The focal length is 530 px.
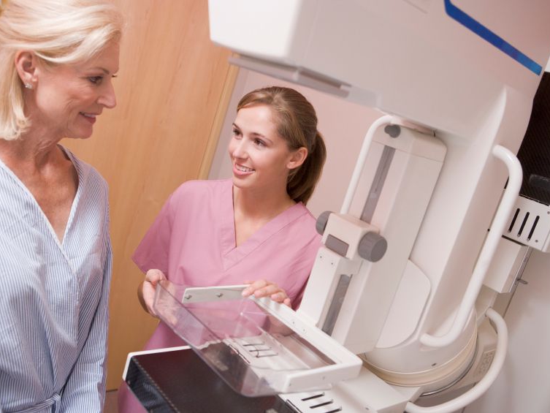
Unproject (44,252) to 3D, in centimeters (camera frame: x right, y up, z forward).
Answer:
(-48, -10, 111)

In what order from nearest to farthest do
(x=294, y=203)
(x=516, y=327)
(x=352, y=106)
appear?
(x=516, y=327)
(x=294, y=203)
(x=352, y=106)

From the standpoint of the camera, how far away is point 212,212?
5.05ft

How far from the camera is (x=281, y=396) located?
1024 millimetres

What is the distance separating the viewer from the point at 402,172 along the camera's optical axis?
0.98m

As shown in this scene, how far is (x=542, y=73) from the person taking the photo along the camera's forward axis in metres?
1.08

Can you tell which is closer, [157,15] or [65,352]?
[65,352]

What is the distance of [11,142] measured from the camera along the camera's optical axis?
1111 millimetres

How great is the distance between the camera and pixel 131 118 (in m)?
2.23

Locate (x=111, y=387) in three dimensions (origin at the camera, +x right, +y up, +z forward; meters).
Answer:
(-0.81, -0.90, 2.61)

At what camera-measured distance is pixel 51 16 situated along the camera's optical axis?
3.51 ft

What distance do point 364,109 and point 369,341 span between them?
1179mm

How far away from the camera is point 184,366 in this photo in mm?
1033

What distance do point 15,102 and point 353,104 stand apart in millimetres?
1356

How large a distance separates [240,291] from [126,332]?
167 centimetres

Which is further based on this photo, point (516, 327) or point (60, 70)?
point (516, 327)

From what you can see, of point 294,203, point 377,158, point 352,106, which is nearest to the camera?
point 377,158

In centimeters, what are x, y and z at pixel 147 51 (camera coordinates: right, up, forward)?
(-52, 64, 216)

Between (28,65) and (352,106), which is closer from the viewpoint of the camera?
(28,65)

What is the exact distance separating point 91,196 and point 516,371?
3.71 ft

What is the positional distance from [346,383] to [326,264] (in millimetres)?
287

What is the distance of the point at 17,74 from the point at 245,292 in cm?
66

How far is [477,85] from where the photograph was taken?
37.0 inches
